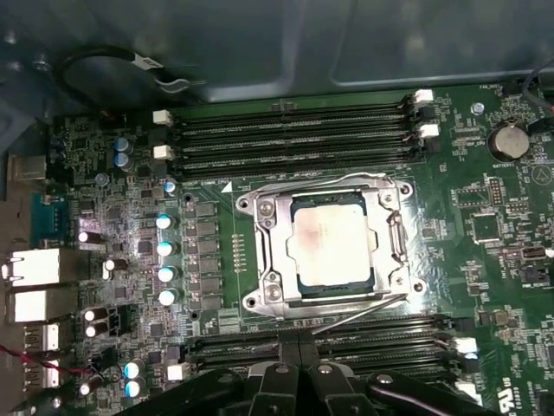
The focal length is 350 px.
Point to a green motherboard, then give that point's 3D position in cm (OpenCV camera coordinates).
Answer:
[486,260], at (12.1, 2.8, 19.6)

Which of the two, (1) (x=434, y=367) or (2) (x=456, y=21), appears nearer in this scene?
(2) (x=456, y=21)

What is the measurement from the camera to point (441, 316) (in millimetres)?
188

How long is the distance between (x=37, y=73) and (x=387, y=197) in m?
0.185

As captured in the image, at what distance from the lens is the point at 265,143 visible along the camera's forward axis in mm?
203

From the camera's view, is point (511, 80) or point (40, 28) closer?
point (40, 28)

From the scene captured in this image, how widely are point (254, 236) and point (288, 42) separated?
10.1 centimetres

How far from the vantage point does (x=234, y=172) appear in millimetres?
198

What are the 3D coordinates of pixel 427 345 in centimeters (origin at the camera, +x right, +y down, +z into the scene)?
(8.3, 7.3, 18.5)

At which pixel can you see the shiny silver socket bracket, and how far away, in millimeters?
(263, 251), 191 millimeters

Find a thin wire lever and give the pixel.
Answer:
(363, 314)

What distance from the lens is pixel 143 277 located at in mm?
192

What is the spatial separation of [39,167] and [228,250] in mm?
106

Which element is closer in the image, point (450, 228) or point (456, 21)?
point (456, 21)

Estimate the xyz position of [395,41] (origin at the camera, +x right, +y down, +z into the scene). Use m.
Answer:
(0.058, -0.082, 0.165)

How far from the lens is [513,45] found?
0.581 ft

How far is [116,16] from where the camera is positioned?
0.442 feet

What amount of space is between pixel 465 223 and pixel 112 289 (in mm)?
205

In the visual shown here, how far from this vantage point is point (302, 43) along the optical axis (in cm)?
16.2

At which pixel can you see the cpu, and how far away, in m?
(331,244), 0.188 m

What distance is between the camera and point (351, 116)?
0.204 meters
